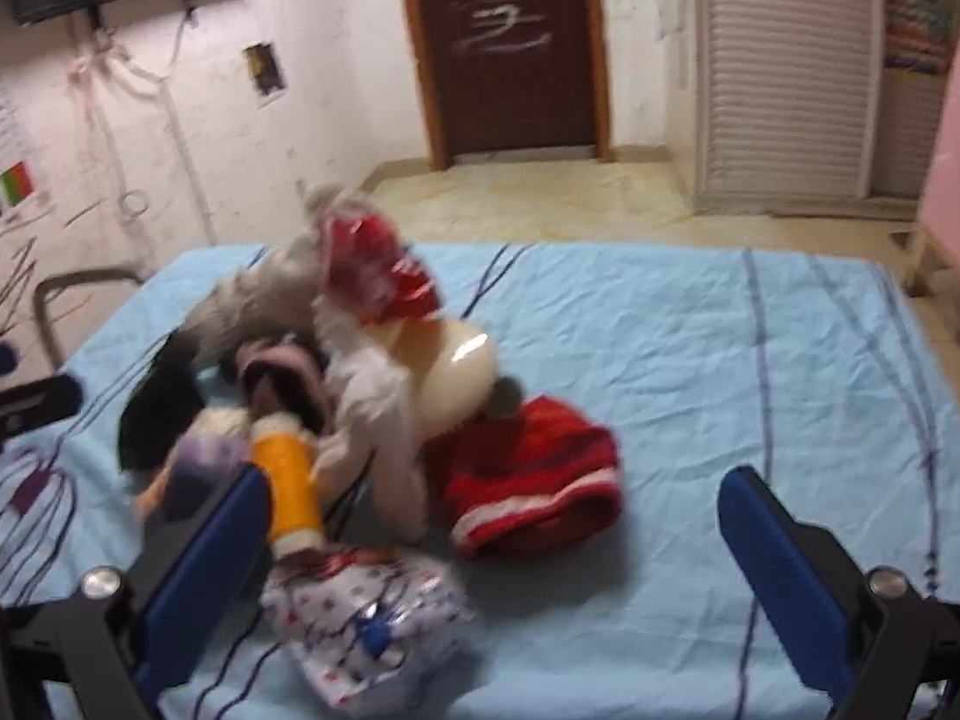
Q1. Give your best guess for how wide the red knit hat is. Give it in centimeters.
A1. approx. 6.6 cm

